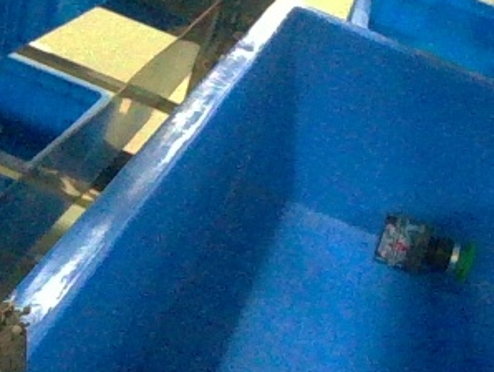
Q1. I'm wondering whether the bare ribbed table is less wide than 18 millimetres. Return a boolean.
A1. I'd need a view that shows the bare ribbed table, and this one doesn't.

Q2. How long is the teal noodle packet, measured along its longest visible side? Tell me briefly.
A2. I don't see a teal noodle packet.

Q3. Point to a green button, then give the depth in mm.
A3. (426, 244), 569 millimetres

